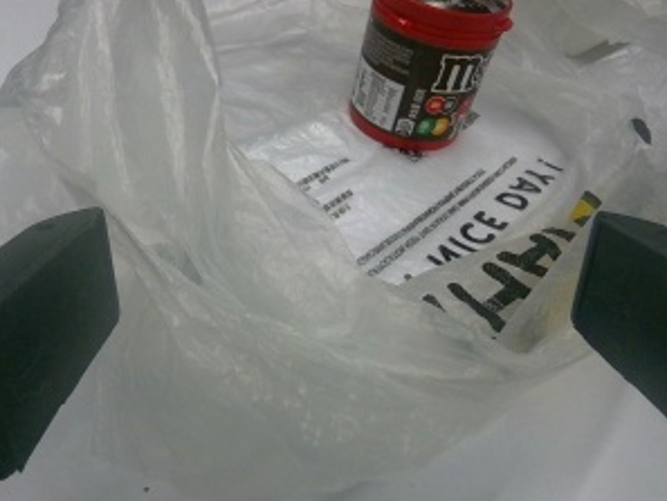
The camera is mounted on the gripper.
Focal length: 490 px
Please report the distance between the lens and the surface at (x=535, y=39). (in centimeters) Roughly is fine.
30 cm
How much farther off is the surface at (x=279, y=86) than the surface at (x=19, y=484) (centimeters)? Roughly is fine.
16 cm
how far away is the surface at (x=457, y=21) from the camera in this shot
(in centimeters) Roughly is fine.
21 cm
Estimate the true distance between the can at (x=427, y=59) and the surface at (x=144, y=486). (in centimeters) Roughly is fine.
20 cm
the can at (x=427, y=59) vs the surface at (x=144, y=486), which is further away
the can at (x=427, y=59)
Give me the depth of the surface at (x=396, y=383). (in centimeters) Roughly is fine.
12 cm
